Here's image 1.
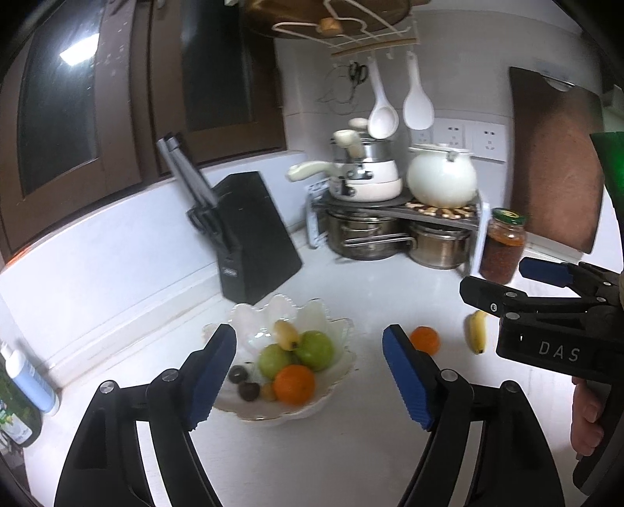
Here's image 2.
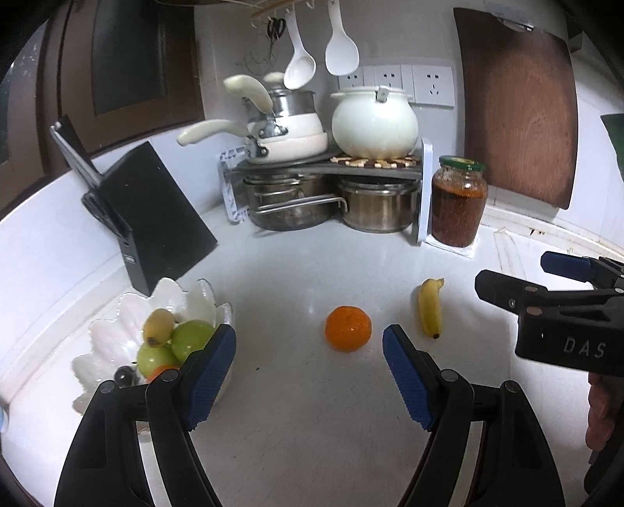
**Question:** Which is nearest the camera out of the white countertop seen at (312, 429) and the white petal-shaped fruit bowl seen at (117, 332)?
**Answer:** white countertop

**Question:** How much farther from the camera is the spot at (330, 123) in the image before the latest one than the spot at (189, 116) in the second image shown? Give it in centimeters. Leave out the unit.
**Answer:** 12.8

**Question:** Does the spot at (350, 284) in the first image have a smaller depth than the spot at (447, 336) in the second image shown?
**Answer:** No.

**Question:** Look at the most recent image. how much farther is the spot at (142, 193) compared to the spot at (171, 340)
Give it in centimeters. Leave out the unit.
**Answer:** 8.6

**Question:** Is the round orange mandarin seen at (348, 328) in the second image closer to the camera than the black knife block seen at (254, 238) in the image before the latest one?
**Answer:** Yes.

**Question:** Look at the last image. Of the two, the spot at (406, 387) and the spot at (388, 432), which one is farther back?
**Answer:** spot at (388, 432)

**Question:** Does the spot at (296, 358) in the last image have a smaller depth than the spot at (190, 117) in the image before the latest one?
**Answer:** Yes.

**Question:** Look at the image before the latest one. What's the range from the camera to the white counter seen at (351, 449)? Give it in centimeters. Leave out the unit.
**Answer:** 19.6

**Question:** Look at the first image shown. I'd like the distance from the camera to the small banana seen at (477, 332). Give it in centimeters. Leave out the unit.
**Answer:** 28.0

